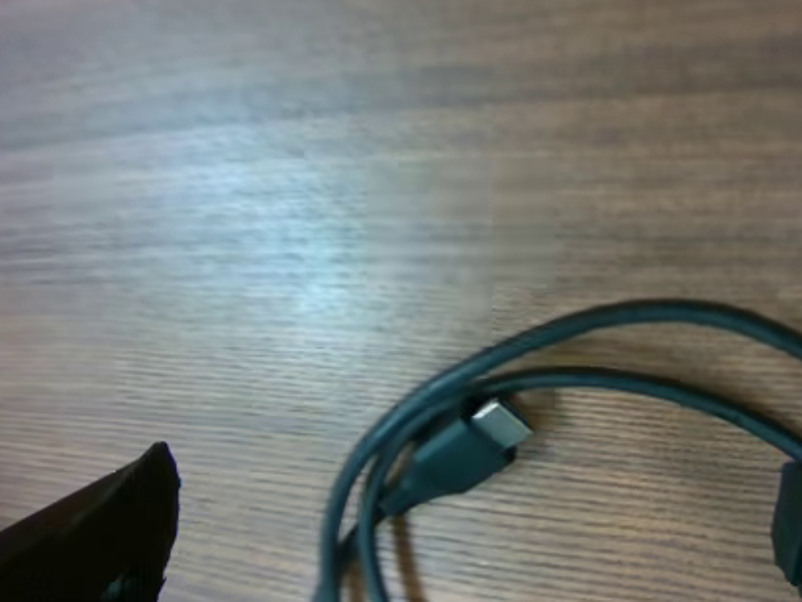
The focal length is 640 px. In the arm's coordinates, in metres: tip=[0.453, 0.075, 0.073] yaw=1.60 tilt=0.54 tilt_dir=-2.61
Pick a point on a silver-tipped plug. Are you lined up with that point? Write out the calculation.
Silver-tipped plug: at (499, 424)
Spot straight below the gripper: (572, 398)
Gap right in the picture ≈ -0.017 m
Gap up in the picture ≈ -0.007 m
Picture right, in the arm's axes = (cos(yaw), sin(yaw)) = (cos(1.60), sin(1.60)) = (-0.029, 1.000)
Picture up, in the arm's axes = (-sin(yaw), cos(yaw)) = (-1.000, -0.029)
Move = gap right * picture right + gap up * picture up = -0.017 * (-0.029, 1.000) + (-0.007) * (-1.000, -0.029) = (0.007, -0.017) m
New position = tip + move = (0.453, 0.075) + (0.007, -0.017) = (0.460, 0.058) m
Length of the move = sqrt(0.007^2 + (-0.017)^2) = 0.018 m
Lined up (within 0.02 m)? 0.018 < 0.02, so yes
